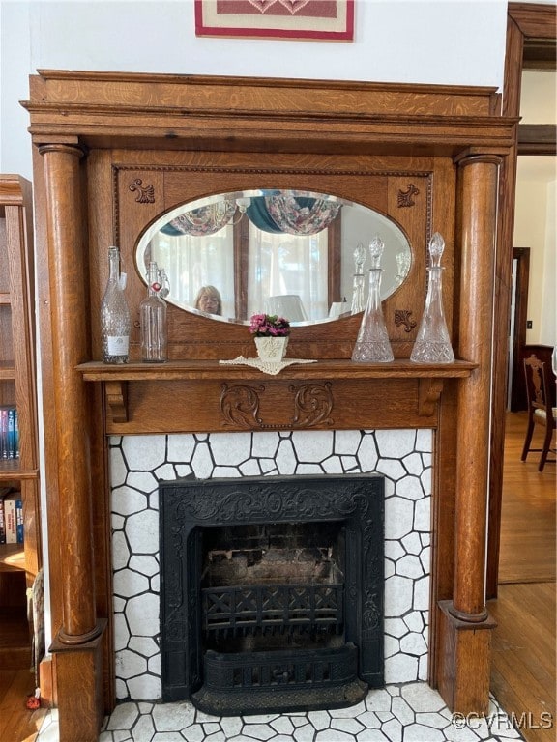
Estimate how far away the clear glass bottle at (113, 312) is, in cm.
170.3
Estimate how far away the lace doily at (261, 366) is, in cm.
167.3
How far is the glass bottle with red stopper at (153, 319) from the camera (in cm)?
174.3
